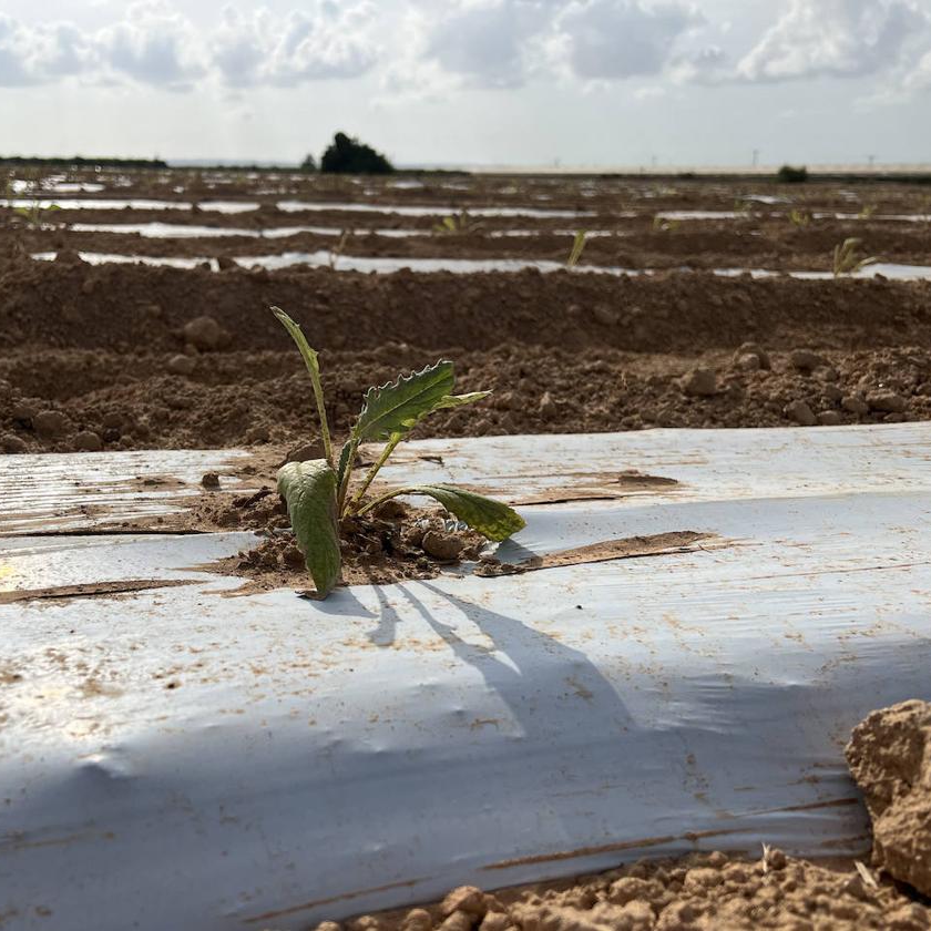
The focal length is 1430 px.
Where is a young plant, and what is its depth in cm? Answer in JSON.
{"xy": [390, 430], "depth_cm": 81.5}
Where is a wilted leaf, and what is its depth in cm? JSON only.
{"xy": [315, 519], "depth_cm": 71.9}
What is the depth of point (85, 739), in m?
0.595
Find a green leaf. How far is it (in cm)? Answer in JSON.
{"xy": [466, 510], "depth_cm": 77.7}
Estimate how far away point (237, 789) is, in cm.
59.1
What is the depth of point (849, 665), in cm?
67.4
